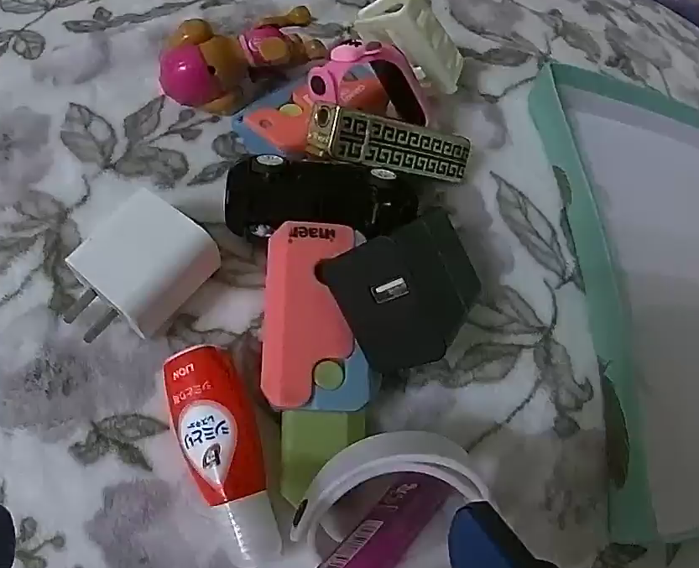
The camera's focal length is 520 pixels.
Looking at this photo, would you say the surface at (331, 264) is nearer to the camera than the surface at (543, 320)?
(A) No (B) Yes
B
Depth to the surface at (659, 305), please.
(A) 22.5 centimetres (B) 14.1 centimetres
A
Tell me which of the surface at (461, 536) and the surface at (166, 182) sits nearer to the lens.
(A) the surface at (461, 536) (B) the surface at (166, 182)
A
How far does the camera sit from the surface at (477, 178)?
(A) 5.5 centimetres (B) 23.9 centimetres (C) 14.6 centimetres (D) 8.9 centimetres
B
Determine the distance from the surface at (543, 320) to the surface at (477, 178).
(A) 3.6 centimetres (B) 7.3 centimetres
B
